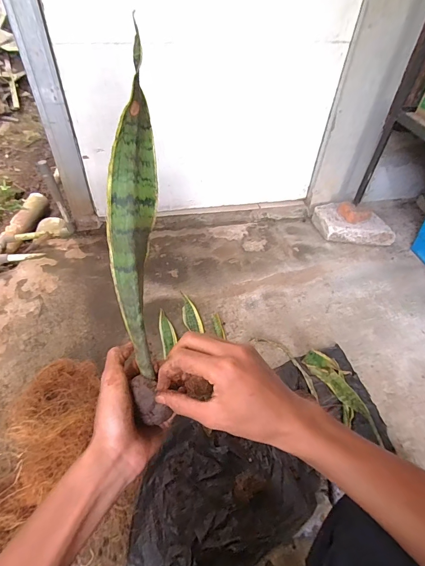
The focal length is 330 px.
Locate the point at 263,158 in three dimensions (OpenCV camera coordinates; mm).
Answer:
(188, -463, 1220)

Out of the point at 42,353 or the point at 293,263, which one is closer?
the point at 42,353

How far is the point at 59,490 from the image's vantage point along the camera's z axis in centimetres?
25.6

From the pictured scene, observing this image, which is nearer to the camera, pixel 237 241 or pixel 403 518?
pixel 403 518

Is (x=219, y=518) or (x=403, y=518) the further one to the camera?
(x=219, y=518)

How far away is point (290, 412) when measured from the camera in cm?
28.3

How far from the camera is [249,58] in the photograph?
1003 mm

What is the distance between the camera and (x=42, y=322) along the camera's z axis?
36.86 inches

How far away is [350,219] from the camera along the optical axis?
1.183m

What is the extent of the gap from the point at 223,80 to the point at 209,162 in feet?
0.853

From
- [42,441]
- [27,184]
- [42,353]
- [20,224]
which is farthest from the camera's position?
[27,184]

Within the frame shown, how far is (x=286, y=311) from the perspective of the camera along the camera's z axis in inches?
38.69

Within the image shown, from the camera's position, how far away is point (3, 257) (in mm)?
1127

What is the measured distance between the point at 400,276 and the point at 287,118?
25.75 inches

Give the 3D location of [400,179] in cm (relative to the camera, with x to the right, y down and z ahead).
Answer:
(75.5, -41.4, 131.8)

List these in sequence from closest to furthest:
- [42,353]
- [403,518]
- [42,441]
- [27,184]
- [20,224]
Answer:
[403,518]
[42,441]
[42,353]
[20,224]
[27,184]

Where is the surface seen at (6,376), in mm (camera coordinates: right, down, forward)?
(-510, 233, 817)

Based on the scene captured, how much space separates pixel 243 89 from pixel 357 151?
450 mm

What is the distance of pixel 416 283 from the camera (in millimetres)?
1068

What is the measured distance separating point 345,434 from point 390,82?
1153 mm

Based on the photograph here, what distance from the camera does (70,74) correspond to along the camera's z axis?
86.5 centimetres

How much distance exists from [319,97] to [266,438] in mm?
1098

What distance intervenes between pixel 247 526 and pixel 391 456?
1.428 feet
